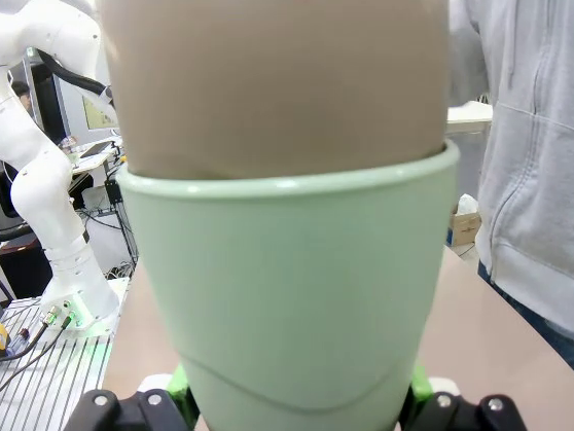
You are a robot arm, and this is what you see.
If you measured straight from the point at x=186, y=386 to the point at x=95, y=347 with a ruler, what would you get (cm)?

Just about 75.8cm.

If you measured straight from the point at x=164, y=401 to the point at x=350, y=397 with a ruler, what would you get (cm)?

Just about 4.9cm.

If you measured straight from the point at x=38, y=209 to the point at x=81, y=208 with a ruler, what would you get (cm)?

Just about 204.7cm.

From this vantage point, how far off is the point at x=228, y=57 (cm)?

It's about 5.3cm away.

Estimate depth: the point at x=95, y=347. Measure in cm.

70.4cm, roughly.

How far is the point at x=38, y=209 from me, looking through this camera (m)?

Roughly 0.616m.

